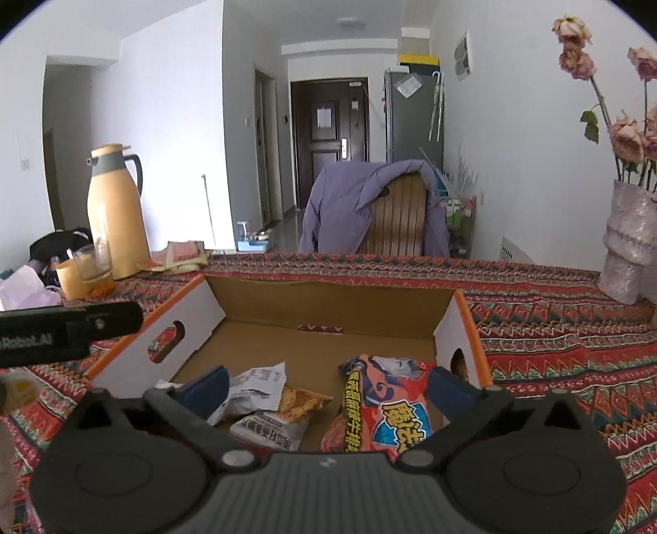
Please report the distance between the lens and the surface at 205,306.
A: 38 cm
B: 18 cm
C: 26 cm
D: 13 cm
A
Please report the distance between the lens and the surface at 305,36.
A: 31 cm
B: 142 cm
C: 302 cm
D: 66 cm
C
Please report the distance between the lens and the surface at 321,353.
A: 35 cm
B: 62 cm
C: 194 cm
D: 110 cm
A
Please report the distance between the lens and the surface at 548,334.
A: 12 cm
B: 35 cm
C: 59 cm
D: 21 cm
B
Please report the distance between the lens and the surface at 410,225.
A: 202 cm
B: 110 cm
B
